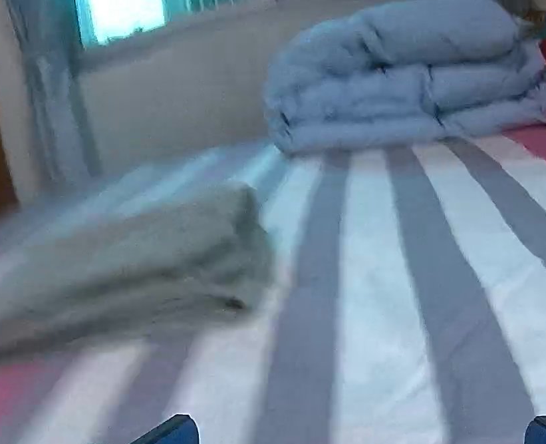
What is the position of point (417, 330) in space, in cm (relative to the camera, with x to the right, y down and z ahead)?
(8.4, 6.3, 27.8)

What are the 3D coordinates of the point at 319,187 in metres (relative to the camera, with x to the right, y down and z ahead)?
(0.061, -0.046, 0.657)

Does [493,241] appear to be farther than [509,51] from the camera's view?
No

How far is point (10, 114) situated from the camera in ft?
6.158

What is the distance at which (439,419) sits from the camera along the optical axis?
20.3cm

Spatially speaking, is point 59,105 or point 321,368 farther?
point 59,105

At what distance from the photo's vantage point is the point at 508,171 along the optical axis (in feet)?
1.840

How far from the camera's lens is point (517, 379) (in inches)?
8.29

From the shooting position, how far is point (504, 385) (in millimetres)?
210

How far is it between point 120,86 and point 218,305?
1.651 m

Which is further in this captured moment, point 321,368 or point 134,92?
point 134,92

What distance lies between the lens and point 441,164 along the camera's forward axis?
65.6 cm

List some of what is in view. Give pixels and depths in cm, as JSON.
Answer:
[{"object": "folded blue-grey quilt", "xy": [404, 74], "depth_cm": 85.3}, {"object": "pants", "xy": [132, 273], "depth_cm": 39.6}]

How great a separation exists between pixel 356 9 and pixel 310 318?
159.7 centimetres

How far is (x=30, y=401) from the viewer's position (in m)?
0.312

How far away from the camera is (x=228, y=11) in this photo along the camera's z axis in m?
1.714

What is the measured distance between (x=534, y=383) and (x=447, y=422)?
0.049 meters

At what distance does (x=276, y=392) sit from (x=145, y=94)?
1.733 metres
